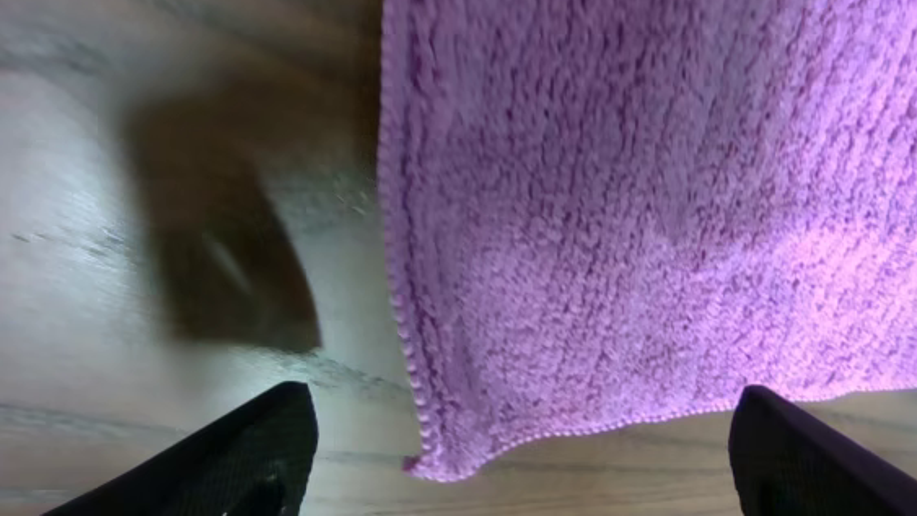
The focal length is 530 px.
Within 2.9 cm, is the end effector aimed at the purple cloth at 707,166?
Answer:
no
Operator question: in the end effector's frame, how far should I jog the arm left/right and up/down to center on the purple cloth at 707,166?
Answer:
To center the purple cloth at 707,166 on the tool axis, the gripper moves 4 cm right and 3 cm up.
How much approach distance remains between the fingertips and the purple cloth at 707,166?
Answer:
Only counting the approach direction, the purple cloth at 707,166 is forward of the fingertip plane by 4 cm.
